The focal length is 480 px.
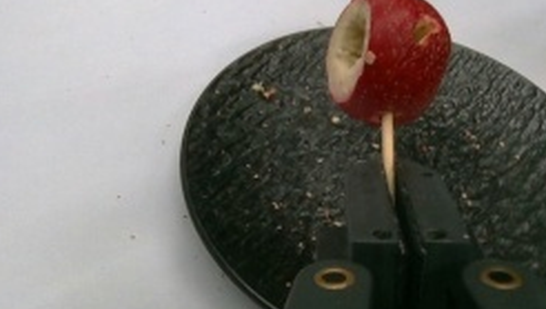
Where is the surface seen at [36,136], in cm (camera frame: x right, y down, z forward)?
(-11.4, -0.8, 25.3)

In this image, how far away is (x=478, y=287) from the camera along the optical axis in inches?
2.56

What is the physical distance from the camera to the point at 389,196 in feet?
0.30

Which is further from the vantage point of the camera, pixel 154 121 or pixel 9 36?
pixel 9 36

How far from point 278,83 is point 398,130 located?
0.229 ft

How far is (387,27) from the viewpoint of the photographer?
0.308 feet

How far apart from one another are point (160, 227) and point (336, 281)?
0.16 m

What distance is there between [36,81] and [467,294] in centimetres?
27.2

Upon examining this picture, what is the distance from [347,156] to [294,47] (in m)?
0.08

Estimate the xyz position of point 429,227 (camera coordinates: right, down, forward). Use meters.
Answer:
(0.026, 0.012, 0.078)

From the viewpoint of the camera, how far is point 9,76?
282 mm

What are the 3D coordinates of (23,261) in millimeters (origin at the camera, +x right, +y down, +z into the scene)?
(-99, 43, 206)

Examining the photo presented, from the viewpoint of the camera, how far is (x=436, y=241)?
0.242 feet

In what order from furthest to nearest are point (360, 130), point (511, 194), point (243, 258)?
point (360, 130), point (511, 194), point (243, 258)

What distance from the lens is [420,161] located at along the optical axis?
24.1 centimetres

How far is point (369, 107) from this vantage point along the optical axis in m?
0.10

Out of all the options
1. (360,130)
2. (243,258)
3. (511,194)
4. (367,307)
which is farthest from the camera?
(360,130)

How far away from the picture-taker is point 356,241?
77 mm

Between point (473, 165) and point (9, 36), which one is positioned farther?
point (9, 36)

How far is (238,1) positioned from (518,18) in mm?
217

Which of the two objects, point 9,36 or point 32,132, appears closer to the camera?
point 32,132

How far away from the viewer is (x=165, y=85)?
0.28 metres

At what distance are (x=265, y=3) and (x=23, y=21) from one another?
0.15m
